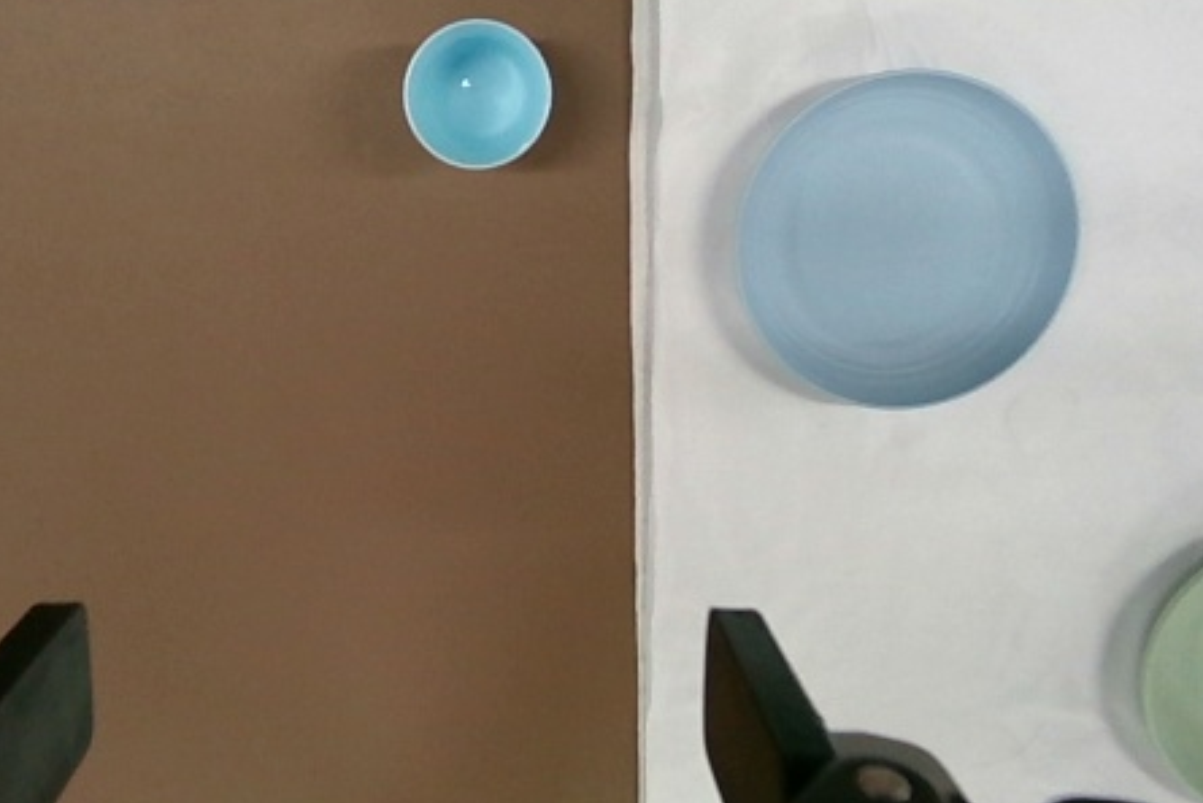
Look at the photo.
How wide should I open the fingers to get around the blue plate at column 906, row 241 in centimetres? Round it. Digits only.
20
